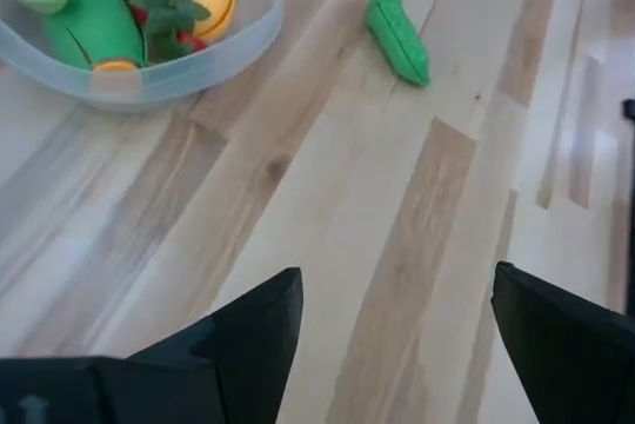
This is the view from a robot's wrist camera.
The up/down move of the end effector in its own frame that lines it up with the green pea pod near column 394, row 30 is 9 cm up.
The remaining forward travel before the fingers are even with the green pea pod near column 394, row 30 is 26 cm.
